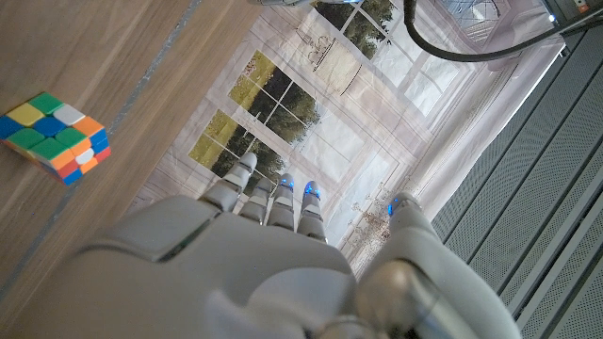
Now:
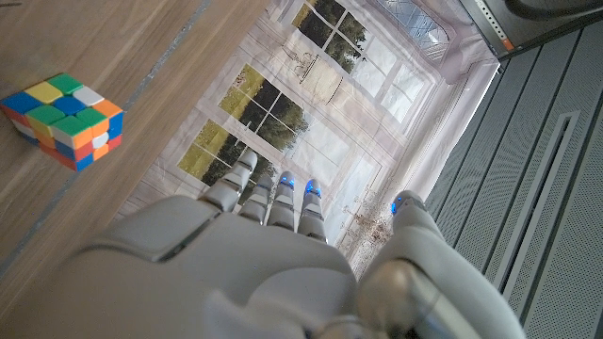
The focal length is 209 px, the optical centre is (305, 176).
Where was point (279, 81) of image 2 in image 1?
[291, 69]
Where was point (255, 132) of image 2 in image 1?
[264, 123]
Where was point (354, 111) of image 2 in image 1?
[373, 102]
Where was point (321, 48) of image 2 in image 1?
[340, 30]
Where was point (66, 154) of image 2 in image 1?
[52, 172]
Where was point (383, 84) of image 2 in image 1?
[410, 71]
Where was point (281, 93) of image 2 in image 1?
[292, 82]
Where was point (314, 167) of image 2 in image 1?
[324, 161]
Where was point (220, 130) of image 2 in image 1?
[229, 121]
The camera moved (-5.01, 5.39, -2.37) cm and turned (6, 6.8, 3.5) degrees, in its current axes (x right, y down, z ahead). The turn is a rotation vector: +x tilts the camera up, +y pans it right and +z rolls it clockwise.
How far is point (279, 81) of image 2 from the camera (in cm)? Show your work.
Match in image 1: (291, 69)
Lens distortion: small, but non-square pixels can throw off triangulation
Depth ≈ 65.5 cm
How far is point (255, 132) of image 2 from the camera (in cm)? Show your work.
Match in image 1: (264, 123)
Lens distortion: small
Corrected for the turn = (264, 123) rotated by (-6, -6.8, -3.5) degrees = (236, 148)
Disparity in x = 236 − 255 = -19 px
Pixels from centre = 236 − 305 = -69 px
Depth = (focal length × move right − pixels from centre × move ahead) / disparity = (209 × (-5.01) − (-69) × (-2.37)) / (-19) = (-1047.09 − 163.53) / (-19) = -1210.62 / (-19) = 63.7 cm
